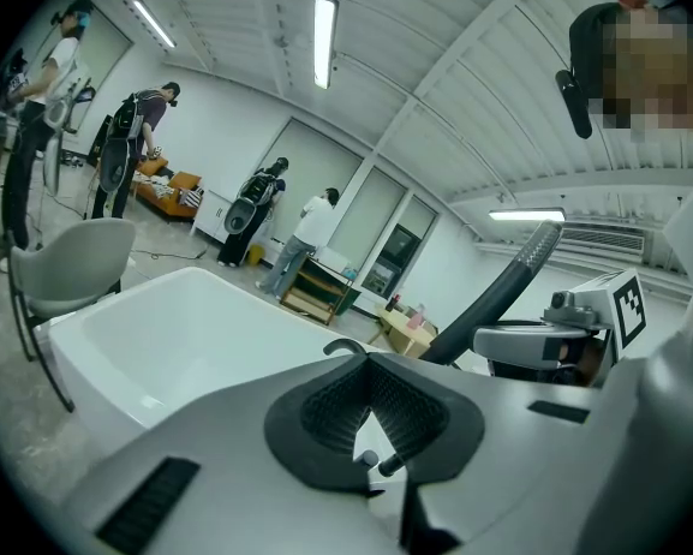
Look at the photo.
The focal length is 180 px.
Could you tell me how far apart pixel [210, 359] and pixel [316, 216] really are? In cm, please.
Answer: Roughly 170.9 cm
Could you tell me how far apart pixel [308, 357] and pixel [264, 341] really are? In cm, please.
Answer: Roughly 24.1 cm
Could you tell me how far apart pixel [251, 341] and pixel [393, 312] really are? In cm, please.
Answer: Roughly 110.7 cm
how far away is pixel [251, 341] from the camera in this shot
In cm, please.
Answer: Roughly 85.9 cm
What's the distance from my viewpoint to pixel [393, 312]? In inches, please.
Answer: Roughly 59.9 in
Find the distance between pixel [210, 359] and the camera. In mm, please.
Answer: Roughly 795 mm
